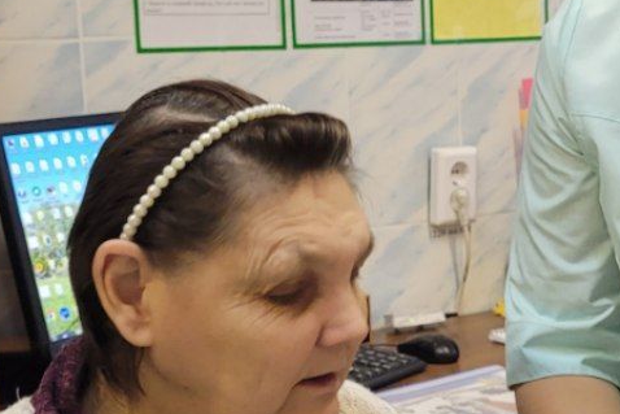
Please report the distance between the lens and the pearl headband. Answer in meters. Tell me briefly.
About 1.67 m from the camera.
what's the gap in depth from the point at (x=328, y=345) to the point at (x=567, y=210)
Answer in meters. Tell me briefly.
Close to 0.26 m.
Please tell me the depth of the computer monitor as seen from the camera. Answer in meters. Tell me briefly.
Looks like 2.66 m.
Can you tell how far the point at (x=91, y=375) is from the camera in meters? Tell me briefly.
About 1.74 m.
Please tell me the depth of the point at (x=441, y=288) as seen from the camera. Answer in meters. Tell me briefly.
3.20 m, roughly.
how far apart the computer monitor at pixel (x=43, y=210) and the point at (x=567, y=210)
Answer in meters. Answer in a sentence.
It's about 0.90 m.
